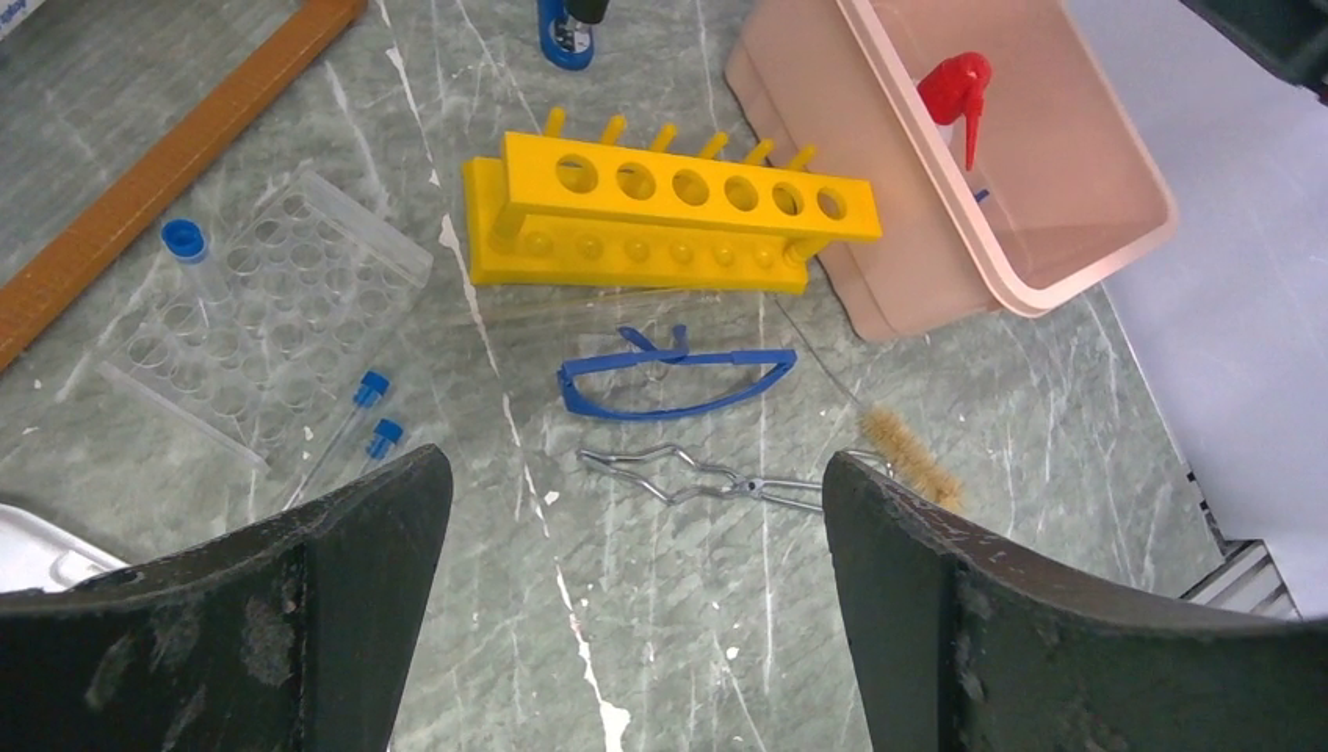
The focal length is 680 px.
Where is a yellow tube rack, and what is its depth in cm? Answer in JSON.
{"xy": [602, 215], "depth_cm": 34.2}
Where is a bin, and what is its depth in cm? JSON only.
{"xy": [832, 55], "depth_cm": 41.1}
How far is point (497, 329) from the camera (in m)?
0.39
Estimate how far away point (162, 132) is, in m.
0.34
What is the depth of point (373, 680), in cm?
10.9
